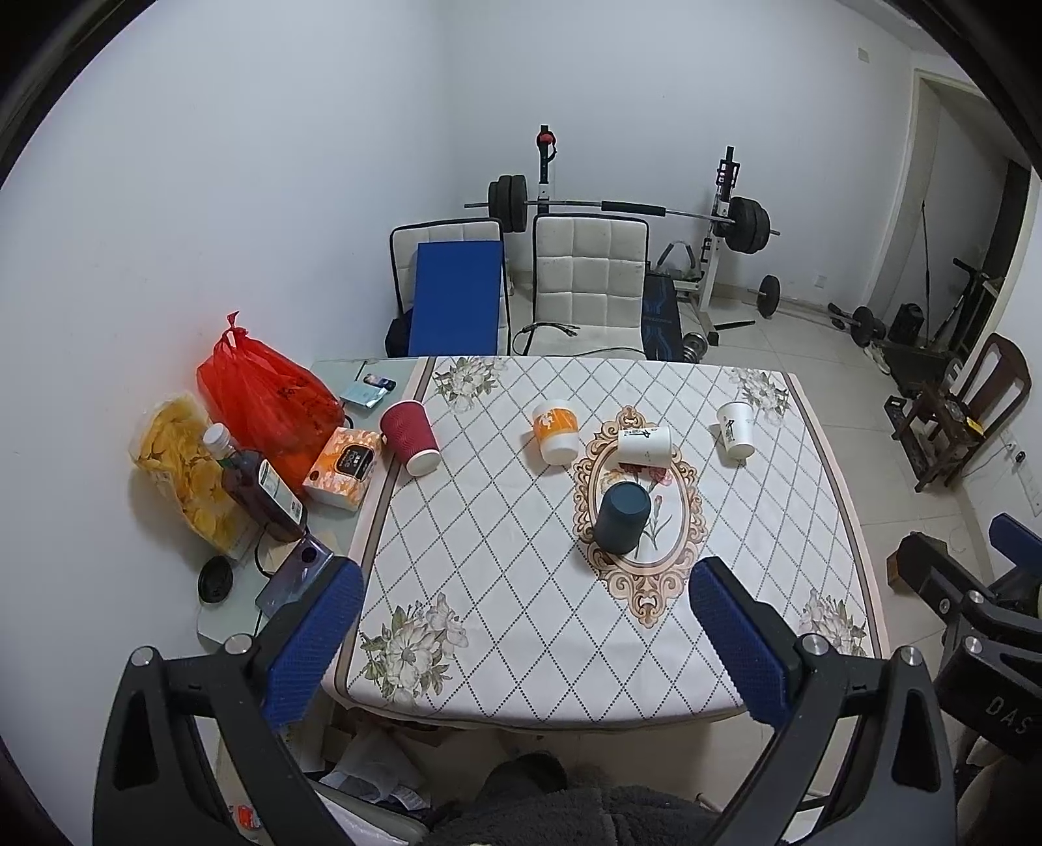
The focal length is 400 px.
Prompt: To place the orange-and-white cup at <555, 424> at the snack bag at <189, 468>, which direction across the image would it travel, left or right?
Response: left

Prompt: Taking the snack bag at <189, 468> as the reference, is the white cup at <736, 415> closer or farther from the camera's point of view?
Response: farther

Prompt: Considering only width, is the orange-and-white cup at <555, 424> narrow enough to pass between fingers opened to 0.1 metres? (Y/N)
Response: Y.

